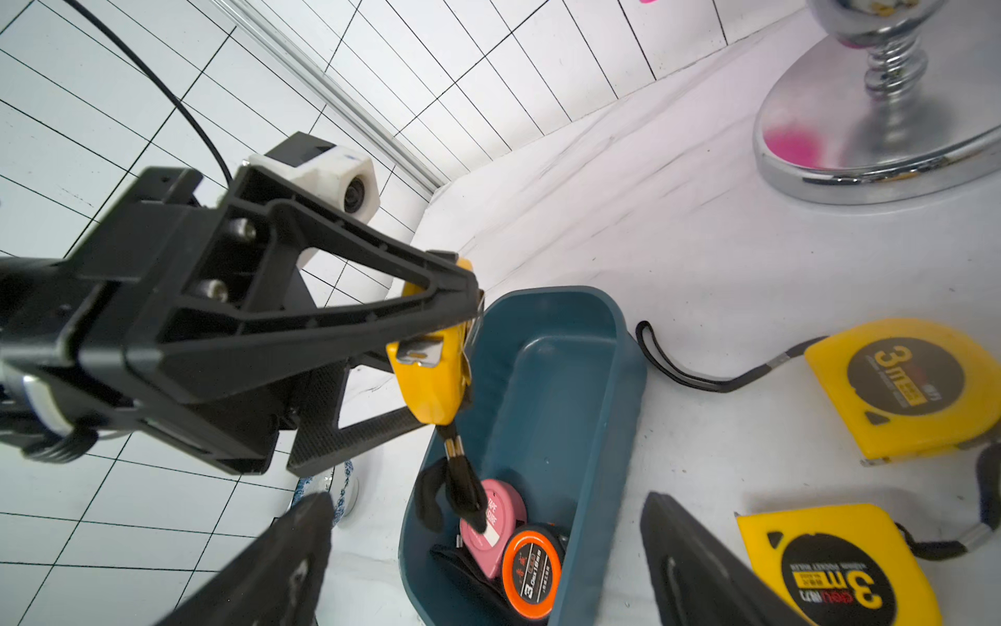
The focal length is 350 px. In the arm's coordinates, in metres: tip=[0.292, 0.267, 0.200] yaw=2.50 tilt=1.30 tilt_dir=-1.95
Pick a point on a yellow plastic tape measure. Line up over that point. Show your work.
Yellow plastic tape measure: at (832, 557)
Going straight down, the gripper lands at: (713, 586)
Error right in the picture ~ 0.058 m
Error up in the picture ~ 0.004 m
Picture right, in the arm's axes = (cos(yaw), sin(yaw)) = (cos(2.50), sin(2.50)) = (-0.801, 0.598)
Picture up, in the arm's axes = (-sin(yaw), cos(yaw)) = (-0.598, -0.801)
Move = error right * picture right + error up * picture up = 0.058 * (-0.801, 0.598) + 0.004 * (-0.598, -0.801) = (-0.049, 0.031) m
Target = tip + move = (0.292, 0.267) + (-0.049, 0.031) = (0.243, 0.298) m
Distance to move = sqrt((-0.049)**2 + 0.031**2) = 0.058 m
Lined up before the move (within 0.02 m)? 0.058 >= 0.02, so no
